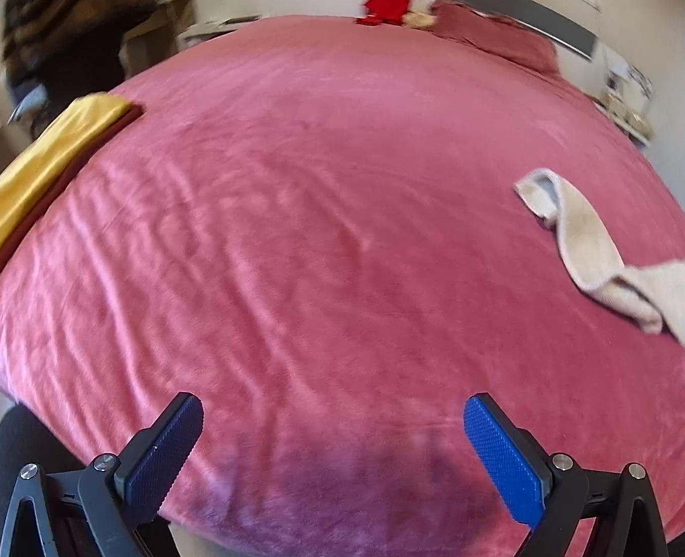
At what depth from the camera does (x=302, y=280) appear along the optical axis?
0.705 feet

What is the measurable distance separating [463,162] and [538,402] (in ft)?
0.88

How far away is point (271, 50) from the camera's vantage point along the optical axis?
23.51 inches

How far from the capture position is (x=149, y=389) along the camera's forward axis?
160 mm

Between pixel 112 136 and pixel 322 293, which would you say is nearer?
pixel 322 293

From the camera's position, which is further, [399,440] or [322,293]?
[322,293]

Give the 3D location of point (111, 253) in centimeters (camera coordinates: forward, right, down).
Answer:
(21.5, -19.7, -2.5)

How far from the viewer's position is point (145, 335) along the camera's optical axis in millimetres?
180

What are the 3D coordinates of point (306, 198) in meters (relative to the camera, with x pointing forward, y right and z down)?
(0.264, -0.030, -0.069)

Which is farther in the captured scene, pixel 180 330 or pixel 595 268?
pixel 595 268

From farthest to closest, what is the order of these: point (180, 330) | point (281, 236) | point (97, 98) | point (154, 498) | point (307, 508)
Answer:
1. point (97, 98)
2. point (281, 236)
3. point (180, 330)
4. point (307, 508)
5. point (154, 498)

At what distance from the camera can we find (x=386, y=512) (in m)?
0.13

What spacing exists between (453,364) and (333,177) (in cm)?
19.5

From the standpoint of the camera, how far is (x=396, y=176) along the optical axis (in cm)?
29.6

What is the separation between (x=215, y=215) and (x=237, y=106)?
0.763ft

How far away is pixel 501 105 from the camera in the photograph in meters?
0.50

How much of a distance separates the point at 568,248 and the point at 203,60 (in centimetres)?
80.0

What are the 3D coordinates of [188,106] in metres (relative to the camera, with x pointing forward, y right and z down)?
(0.381, -0.227, -0.265)

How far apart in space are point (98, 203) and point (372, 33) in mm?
1042

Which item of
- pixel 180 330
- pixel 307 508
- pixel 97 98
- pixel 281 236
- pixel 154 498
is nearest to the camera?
pixel 154 498

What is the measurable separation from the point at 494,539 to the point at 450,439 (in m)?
0.07

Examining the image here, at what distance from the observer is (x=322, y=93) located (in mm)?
413

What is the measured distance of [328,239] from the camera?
23.9 cm
